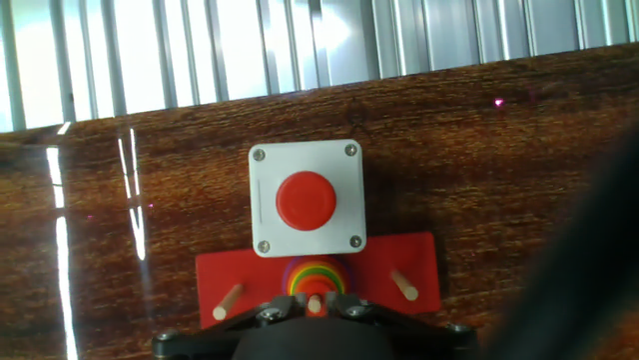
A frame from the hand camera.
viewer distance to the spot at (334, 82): 354 mm.
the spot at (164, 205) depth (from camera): 352 mm.
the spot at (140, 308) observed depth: 353 mm.
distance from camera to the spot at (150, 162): 352 mm.
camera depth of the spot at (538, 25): 353 mm.
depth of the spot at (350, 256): 344 mm.
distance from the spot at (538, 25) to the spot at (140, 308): 380 mm.
